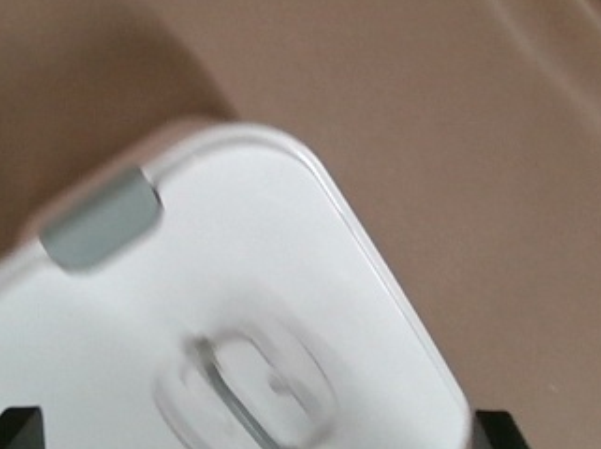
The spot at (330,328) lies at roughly 46.5 centimeters from the camera.
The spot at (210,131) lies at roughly 40.0 centimeters from the camera.
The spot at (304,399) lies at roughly 47.9 centimeters from the camera.
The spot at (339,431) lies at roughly 49.6 centimeters from the camera.
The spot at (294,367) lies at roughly 46.8 centimeters from the camera.
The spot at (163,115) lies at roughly 53.6 centimeters from the camera.
